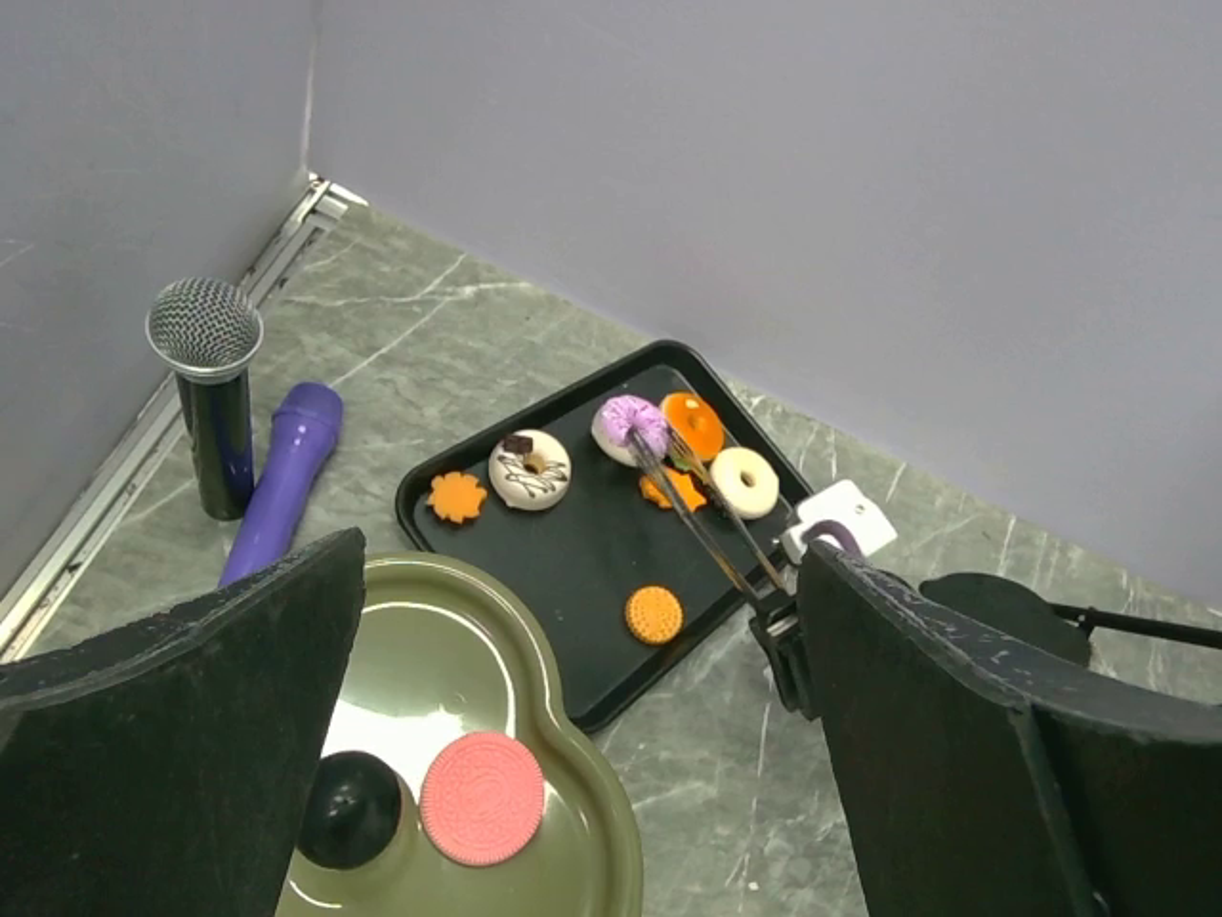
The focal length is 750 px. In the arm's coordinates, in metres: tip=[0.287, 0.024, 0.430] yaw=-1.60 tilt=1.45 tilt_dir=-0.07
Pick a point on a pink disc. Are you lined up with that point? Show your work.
Pink disc: pixel (482, 793)
Spot straight below the gripper: (430, 724)
Gap right in the picture ≈ 0.021 m
Gap up in the picture ≈ -0.023 m
Picture right, in the arm's axes = (cos(yaw), sin(yaw)) = (cos(-1.60), sin(-1.60)) = (-0.029, -1.000)
Picture up, in the arm's axes = (-sin(yaw), cos(yaw)) = (1.000, -0.029)
Move = gap right × picture right + gap up × picture up = 0.021 × (-0.029, -1.000) + (-0.023) × (1.000, -0.029) = (-0.024, -0.020) m
Goal = tip + move = (0.287, 0.024) + (-0.024, -0.020) = (0.263, 0.004) m
Length of the move = √((-0.024)² + (-0.020)²) = 0.031 m
Lined up (within 0.02 m)? 0.031 ≥ 0.02, so no
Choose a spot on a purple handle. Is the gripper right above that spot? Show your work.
Purple handle: pixel (308, 421)
Spot straight below the gripper: (430, 724)
Gap right in the picture ≈ -0.088 m
Gap up in the picture ≈ 0.245 m
Picture right, in the arm's axes = (cos(yaw), sin(yaw)) = (cos(-1.60), sin(-1.60)) = (-0.029, -1.000)
Picture up, in the arm's axes = (-sin(yaw), cos(yaw)) = (1.000, -0.029)
Move = gap right × picture right + gap up × picture up = -0.088 × (-0.029, -1.000) + 0.245 × (1.000, -0.029) = (0.248, 0.081) m
Goal = tip + move = (0.287, 0.024) + (0.248, 0.081) = (0.535, 0.105) m
Length of the move = √(0.248² + 0.081²) = 0.261 m
Lined up (within 0.02 m)? 0.261 ≥ 0.02, so no
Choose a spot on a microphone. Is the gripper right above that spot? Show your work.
Microphone: pixel (201, 323)
Spot straight below the gripper: (430, 724)
Gap right in the picture ≈ -0.132 m
Gap up in the picture ≈ 0.181 m
Picture right, in the arm's axes = (cos(yaw), sin(yaw)) = (cos(-1.60), sin(-1.60)) = (-0.029, -1.000)
Picture up, in the arm's axes = (-sin(yaw), cos(yaw)) = (1.000, -0.029)
Move = gap right × picture right + gap up × picture up = -0.132 × (-0.029, -1.000) + 0.181 × (1.000, -0.029) = (0.185, 0.127) m
Goal = tip + move = (0.287, 0.024) + (0.185, 0.127) = (0.472, 0.151) m
Length of the move = √(0.185² + 0.127²) = 0.224 m
Lined up (within 0.02 m)? 0.224 ≥ 0.02, so no
